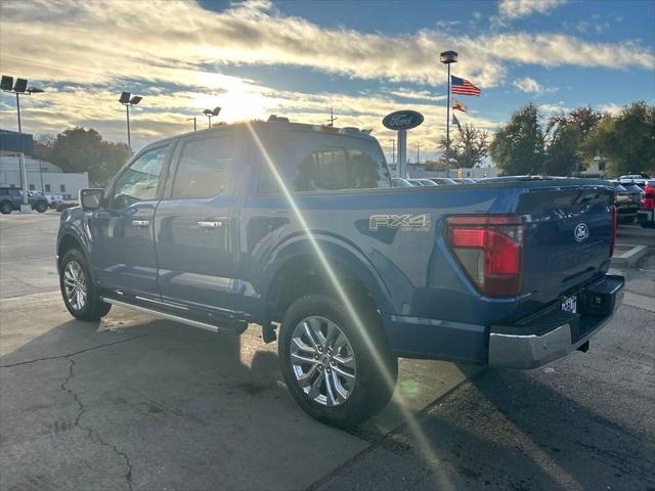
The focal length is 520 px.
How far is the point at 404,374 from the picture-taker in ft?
14.2

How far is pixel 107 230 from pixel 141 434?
105 inches

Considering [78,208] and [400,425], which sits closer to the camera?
[400,425]

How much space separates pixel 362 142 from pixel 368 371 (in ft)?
8.10

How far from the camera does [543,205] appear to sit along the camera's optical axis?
9.34ft

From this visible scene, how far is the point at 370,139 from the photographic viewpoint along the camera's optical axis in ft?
16.6

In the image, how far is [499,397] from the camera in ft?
12.7

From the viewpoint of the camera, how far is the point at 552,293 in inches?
122

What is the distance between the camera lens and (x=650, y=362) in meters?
4.58

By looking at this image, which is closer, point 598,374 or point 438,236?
point 438,236

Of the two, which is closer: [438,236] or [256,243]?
[438,236]

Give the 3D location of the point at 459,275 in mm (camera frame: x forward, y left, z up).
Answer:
(2777, -697, -160)

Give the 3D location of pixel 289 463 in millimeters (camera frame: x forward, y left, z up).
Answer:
(2975, 218, -1240)

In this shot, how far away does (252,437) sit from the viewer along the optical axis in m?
3.29

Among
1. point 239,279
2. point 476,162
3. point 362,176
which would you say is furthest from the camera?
point 476,162

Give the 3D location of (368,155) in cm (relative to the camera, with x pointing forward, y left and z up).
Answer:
(500, -40, 85)

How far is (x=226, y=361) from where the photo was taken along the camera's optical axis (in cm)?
472

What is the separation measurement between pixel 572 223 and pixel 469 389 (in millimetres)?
1542

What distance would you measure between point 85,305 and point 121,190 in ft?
4.77

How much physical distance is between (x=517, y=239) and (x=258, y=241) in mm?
1853

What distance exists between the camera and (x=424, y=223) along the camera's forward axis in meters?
2.87

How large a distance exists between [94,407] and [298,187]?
7.18 ft

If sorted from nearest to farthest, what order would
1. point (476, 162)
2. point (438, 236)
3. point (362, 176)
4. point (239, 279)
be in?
point (438, 236) < point (239, 279) < point (362, 176) < point (476, 162)
